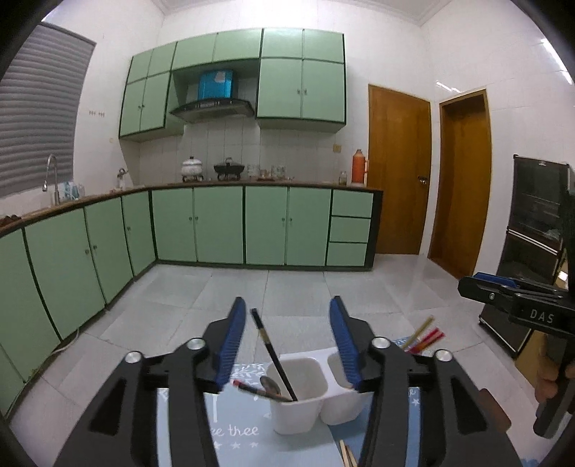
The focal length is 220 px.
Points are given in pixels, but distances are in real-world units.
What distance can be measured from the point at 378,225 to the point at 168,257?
79.40 inches

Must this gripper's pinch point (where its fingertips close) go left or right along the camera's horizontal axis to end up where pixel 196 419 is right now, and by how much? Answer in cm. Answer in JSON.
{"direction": "left", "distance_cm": 2.3}

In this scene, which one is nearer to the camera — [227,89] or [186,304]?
[186,304]

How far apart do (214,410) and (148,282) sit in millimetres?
1716

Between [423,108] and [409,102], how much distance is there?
0.22 m

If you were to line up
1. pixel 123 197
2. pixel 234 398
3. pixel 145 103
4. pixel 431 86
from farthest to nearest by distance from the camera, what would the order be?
1. pixel 431 86
2. pixel 145 103
3. pixel 123 197
4. pixel 234 398

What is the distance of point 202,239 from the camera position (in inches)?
74.75

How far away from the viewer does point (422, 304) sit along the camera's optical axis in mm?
1435

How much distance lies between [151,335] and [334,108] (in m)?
2.18

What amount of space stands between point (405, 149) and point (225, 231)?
86.28 inches

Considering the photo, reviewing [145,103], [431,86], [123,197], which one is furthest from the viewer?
[431,86]

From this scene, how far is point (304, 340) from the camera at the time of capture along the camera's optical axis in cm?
113.5

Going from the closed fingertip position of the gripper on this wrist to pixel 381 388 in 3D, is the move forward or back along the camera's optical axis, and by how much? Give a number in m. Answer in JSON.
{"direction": "back", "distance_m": 0.080}

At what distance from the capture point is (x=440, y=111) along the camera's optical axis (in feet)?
6.01

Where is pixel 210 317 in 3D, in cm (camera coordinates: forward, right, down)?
(128.4, -48.4, 46.2)

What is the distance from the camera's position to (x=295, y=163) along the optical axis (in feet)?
7.24

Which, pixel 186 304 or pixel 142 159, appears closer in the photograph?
pixel 186 304

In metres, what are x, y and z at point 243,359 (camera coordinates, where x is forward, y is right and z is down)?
(0.977, -0.218, 0.577)

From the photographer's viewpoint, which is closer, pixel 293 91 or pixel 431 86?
pixel 293 91

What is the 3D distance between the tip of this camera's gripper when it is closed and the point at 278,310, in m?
1.33

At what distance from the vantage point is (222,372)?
64 mm

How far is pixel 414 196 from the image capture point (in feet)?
7.62

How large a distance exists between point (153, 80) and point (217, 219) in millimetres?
1680

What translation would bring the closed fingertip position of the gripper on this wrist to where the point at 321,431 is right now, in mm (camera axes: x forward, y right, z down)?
(113, 53, 252)

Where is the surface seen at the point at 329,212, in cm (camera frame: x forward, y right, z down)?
(182.8, 35.9, -26.4)

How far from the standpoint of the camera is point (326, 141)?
2137 millimetres

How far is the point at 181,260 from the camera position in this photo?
196.7cm
